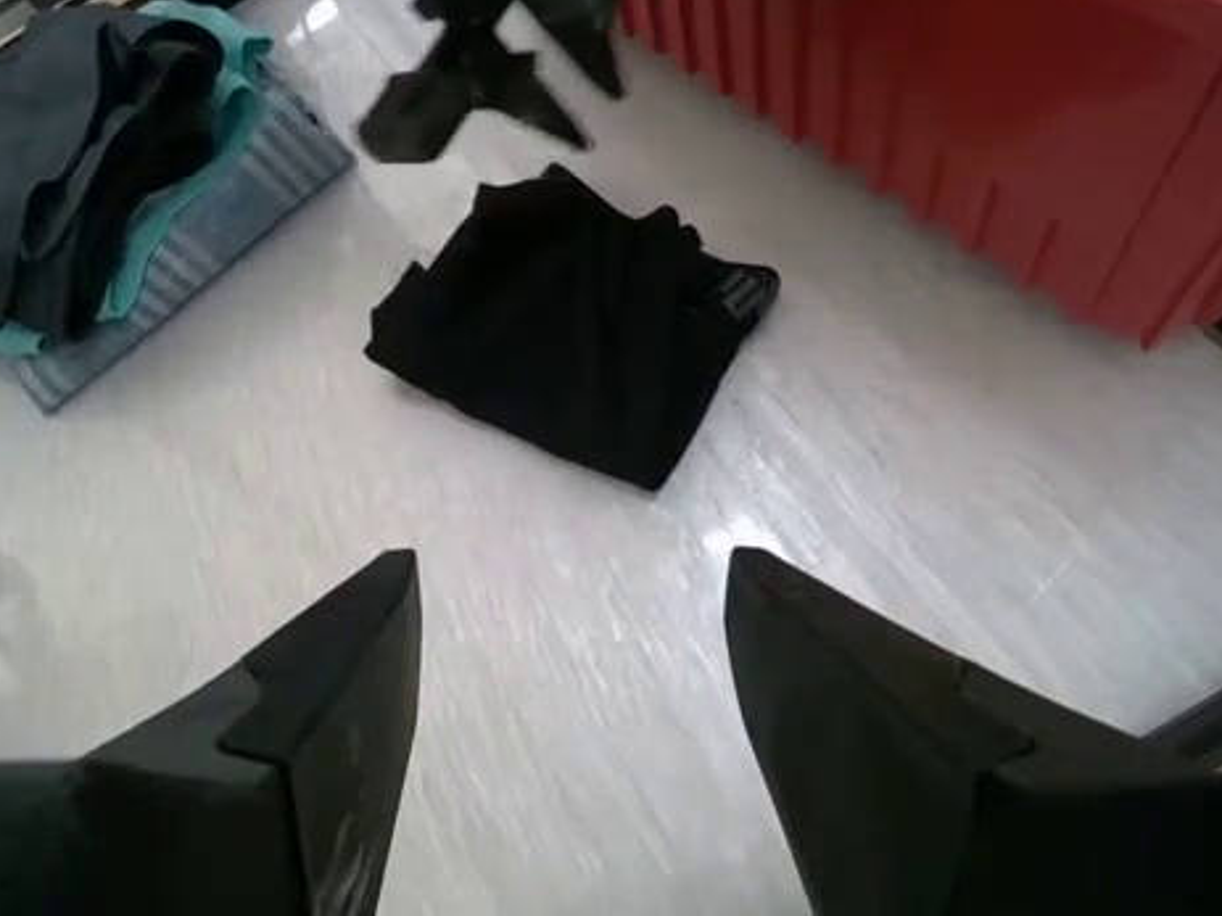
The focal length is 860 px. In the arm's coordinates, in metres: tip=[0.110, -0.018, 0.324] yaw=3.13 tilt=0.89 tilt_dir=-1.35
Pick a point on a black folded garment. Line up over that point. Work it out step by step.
Black folded garment: at (566, 323)
Going straight down, the gripper lands at: (711, 817)
Gap right in the image ~ -0.052 m
Gap up in the image ~ 0.263 m
Image right, in the arm's axes = (cos(yaw), sin(yaw)) = (cos(3.13), sin(3.13)) = (-1.000, 0.012)
Image up, in the arm's axes = (-sin(yaw), cos(yaw)) = (-0.012, -1.000)
Move = gap right * image right + gap up * image up = -0.052 * (-1.000, 0.012) + 0.263 * (-0.012, -1.000) = (0.049, -0.264) m
Goal = tip + move = (0.110, -0.018) + (0.049, -0.264) = (0.159, -0.282) m
Distance to move = sqrt(0.049**2 + (-0.264)**2) = 0.269 m
Already lined up (within 0.02 m)? 0.269 >= 0.02, so no
